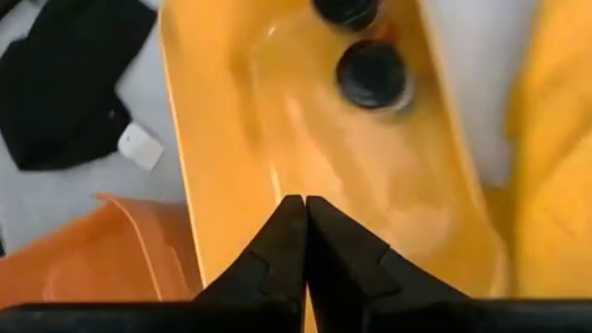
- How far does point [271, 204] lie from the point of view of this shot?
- Approximately 0.398 m
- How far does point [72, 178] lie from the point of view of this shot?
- Approximately 0.493 m
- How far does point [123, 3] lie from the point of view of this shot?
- Approximately 0.460 m
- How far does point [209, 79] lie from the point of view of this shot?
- Approximately 0.359 m
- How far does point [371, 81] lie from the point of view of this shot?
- Approximately 0.266 m
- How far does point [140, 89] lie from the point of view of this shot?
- Approximately 0.459 m
